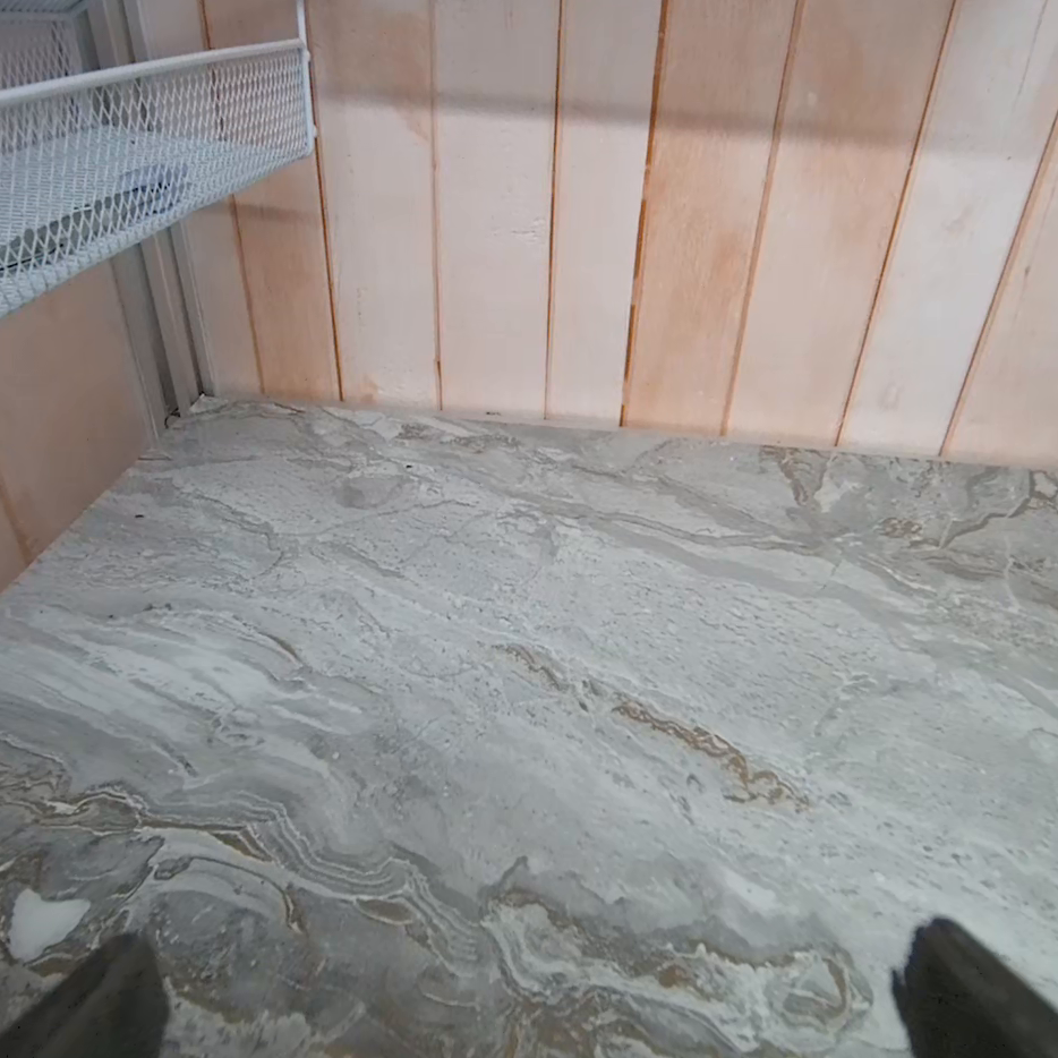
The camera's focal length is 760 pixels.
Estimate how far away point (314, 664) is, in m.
0.292
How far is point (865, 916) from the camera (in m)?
0.219
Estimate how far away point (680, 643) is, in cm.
30.8
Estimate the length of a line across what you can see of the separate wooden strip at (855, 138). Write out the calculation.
Actual size: about 6.9 cm
Edges: (781, 119), (913, 153)
Size in the image = sqrt((913 - 781)^2 + (153 - 119)^2) = 136 px
